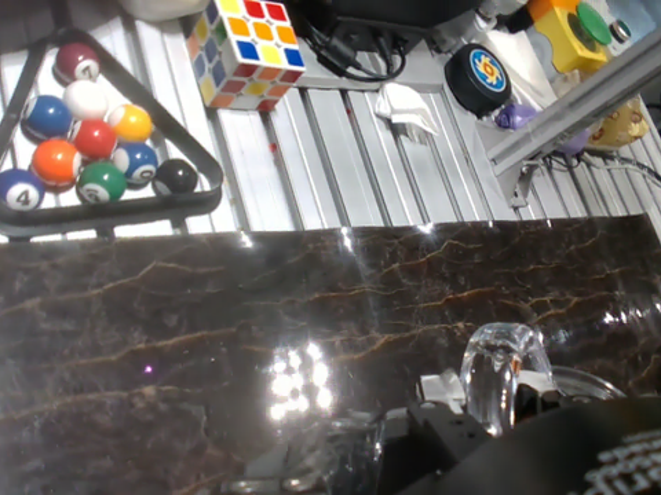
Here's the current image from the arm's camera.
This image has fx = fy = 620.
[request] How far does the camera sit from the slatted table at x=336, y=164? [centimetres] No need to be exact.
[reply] Approx. 51 centimetres.
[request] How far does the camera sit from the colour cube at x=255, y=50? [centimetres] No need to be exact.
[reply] Approx. 43 centimetres.
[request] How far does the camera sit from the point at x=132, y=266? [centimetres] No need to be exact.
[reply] Approx. 37 centimetres.
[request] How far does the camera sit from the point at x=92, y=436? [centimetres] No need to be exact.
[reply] Approx. 32 centimetres.
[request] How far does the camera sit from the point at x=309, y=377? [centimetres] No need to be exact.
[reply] Approx. 41 centimetres.
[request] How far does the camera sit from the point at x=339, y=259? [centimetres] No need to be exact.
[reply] Approx. 46 centimetres.
